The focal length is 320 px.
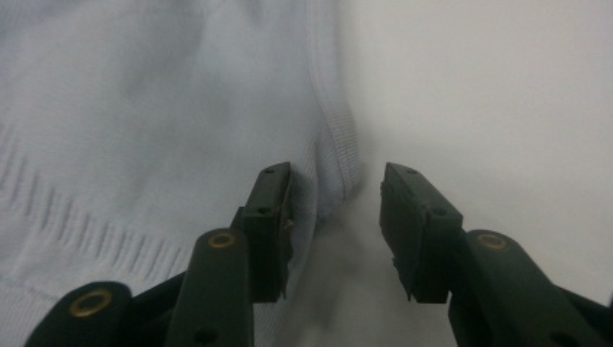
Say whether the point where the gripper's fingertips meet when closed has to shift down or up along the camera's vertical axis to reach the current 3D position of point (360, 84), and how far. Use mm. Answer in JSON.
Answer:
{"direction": "up", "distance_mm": 47}

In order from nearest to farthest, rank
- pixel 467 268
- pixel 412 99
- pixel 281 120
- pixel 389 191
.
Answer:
pixel 467 268
pixel 389 191
pixel 281 120
pixel 412 99

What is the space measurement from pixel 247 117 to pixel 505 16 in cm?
14.2

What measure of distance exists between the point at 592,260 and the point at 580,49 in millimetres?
102

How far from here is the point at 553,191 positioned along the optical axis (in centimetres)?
12.5

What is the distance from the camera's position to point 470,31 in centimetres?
15.6

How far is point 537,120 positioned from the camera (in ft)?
0.448

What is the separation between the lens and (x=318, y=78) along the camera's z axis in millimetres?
120

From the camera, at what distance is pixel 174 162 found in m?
0.127

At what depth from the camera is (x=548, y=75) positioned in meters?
0.145

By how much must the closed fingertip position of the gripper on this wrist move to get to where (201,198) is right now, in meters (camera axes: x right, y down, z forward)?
(-0.049, 0.003, 0.009)

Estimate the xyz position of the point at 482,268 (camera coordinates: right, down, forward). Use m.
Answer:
(0.035, 0.019, 0.061)

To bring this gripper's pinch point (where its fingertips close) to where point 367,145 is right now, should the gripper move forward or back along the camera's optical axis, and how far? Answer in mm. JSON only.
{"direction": "forward", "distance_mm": 21}

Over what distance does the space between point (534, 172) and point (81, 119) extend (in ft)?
0.629

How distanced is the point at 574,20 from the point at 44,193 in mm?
256

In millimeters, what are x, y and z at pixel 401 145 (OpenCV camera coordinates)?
(40, -12, 134)

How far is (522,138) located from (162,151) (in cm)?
15.2

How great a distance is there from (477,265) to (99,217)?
0.126 metres

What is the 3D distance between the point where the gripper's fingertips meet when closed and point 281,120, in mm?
34

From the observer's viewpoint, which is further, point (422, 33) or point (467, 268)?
point (422, 33)

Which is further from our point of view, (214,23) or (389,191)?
(214,23)

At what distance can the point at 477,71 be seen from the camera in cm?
14.7

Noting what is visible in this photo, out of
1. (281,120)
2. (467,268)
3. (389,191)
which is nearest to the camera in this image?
(467,268)

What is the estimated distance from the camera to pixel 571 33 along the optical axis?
0.155 m

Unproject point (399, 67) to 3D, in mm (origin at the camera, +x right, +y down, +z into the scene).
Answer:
(44, -50, 149)

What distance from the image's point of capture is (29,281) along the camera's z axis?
0.112m

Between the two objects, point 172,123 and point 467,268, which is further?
point 172,123
